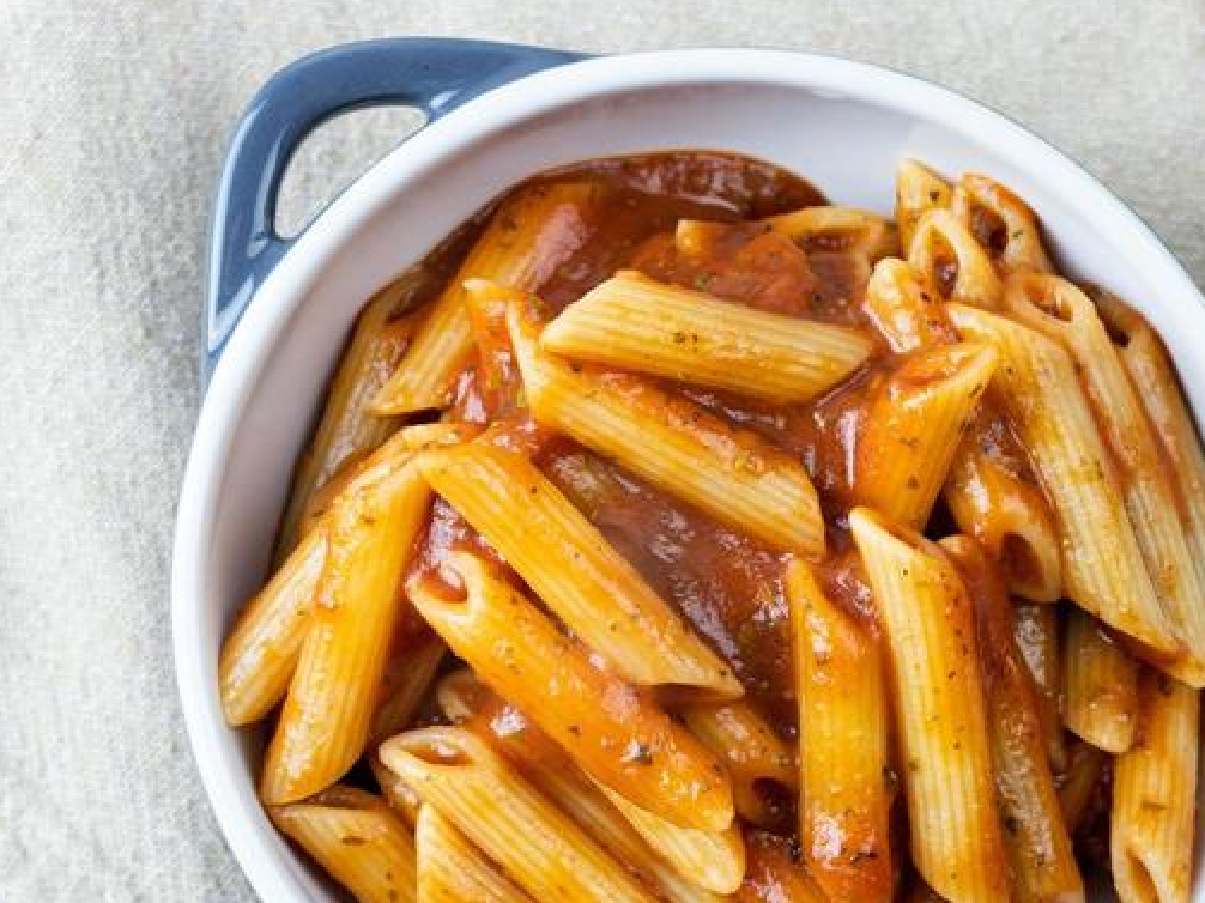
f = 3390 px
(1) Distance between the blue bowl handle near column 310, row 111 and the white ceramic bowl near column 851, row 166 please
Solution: about 2.8 inches
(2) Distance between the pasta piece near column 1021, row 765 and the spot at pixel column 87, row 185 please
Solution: about 6.2 inches
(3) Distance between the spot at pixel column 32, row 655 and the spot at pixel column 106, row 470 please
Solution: about 1.1 inches
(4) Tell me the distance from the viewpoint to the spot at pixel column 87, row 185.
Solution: about 18.7 inches
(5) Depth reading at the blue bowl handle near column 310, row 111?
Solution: about 17.1 inches
